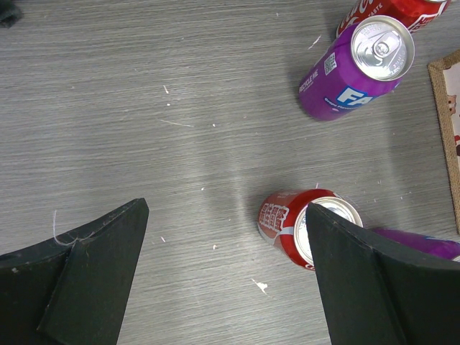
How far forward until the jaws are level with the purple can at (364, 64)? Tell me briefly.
12.4 cm or so.
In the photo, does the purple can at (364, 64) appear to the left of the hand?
No
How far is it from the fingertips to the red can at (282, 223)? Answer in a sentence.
That's about 8.3 cm.
